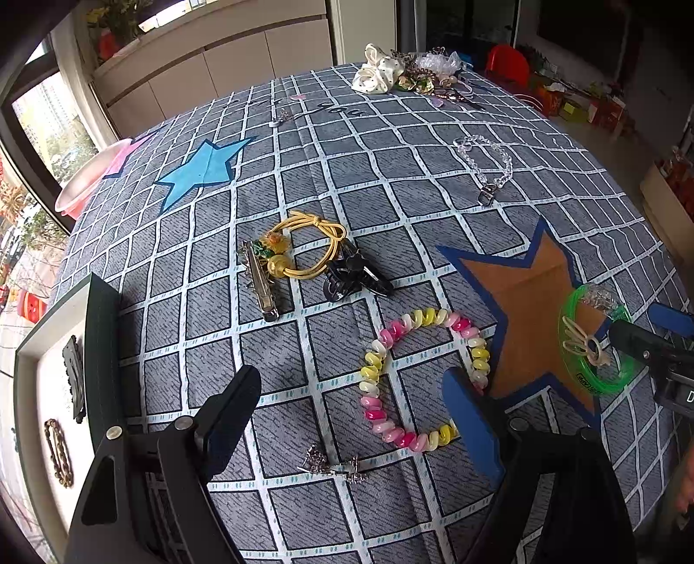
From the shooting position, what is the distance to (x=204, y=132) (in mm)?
275

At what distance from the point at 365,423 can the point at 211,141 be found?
0.341 metres

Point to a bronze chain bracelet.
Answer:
(58, 451)

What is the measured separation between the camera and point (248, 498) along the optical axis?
3.91 inches

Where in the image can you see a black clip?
(73,368)

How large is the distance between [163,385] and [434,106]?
0.388m

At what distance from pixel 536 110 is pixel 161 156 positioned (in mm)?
582

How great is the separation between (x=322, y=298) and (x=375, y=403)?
6.4cm

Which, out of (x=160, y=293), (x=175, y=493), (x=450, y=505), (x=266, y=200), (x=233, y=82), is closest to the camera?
(x=175, y=493)

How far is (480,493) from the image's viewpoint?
9.3 centimetres

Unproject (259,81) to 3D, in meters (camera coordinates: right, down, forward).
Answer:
(-0.429, -1.014, 0.905)

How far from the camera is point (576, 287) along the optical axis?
0.137 m

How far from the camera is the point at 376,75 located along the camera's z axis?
0.265 metres

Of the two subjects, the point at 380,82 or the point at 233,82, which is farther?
the point at 233,82

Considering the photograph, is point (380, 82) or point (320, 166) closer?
point (320, 166)

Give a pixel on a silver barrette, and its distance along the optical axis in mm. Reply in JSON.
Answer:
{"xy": [262, 284], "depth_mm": 147}

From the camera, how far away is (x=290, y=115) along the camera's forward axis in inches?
10.34

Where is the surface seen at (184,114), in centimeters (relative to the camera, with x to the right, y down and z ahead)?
(-31.7, -34.8, 34.9)

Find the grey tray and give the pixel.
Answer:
(102, 347)

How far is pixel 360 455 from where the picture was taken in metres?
0.110

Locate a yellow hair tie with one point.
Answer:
(310, 249)

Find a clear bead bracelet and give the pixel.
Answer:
(488, 162)

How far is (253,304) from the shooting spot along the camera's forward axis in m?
0.150
